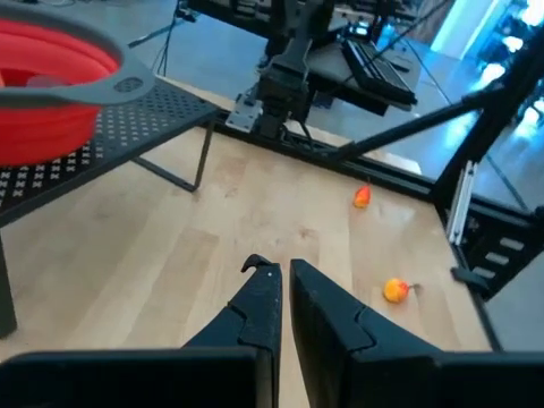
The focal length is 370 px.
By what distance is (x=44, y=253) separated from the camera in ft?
1.241

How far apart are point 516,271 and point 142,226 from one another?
0.743 meters

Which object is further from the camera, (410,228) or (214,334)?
(410,228)

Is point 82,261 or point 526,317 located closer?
point 82,261

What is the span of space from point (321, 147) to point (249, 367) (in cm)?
72.9

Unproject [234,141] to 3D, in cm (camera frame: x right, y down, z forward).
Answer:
(-7.3, -12.0, 69.8)

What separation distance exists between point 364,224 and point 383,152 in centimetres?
30.3

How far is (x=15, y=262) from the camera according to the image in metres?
0.358

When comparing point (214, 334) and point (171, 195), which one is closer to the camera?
point (214, 334)

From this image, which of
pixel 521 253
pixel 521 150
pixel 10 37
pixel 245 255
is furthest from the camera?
pixel 521 150

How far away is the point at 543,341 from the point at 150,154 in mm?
2038

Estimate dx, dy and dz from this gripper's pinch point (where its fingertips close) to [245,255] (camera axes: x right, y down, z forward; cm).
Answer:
(-3.8, 4.6, 35.9)

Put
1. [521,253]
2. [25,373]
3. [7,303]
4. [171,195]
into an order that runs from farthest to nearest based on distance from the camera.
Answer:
[521,253], [171,195], [7,303], [25,373]

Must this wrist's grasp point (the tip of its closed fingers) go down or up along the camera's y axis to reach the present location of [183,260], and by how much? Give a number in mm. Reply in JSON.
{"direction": "down", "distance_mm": 47}

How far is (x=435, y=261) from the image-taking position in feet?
1.921

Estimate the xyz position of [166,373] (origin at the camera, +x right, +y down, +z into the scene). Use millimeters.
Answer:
(-10, 17, 35)

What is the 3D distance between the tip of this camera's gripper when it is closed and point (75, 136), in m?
0.244

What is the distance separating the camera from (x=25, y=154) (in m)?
0.255

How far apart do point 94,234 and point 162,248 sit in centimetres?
8.1

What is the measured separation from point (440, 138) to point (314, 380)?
3441 millimetres

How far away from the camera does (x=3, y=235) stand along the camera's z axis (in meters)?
0.379

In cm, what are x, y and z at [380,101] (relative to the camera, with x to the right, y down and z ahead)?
(28.9, -27.5, 100.6)

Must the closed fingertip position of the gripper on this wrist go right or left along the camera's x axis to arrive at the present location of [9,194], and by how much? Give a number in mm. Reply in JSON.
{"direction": "left", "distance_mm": 191}

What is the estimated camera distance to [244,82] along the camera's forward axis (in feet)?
10.302

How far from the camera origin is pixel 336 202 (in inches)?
25.06

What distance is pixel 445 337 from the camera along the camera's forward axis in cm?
46.3

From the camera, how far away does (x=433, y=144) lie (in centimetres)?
301.5
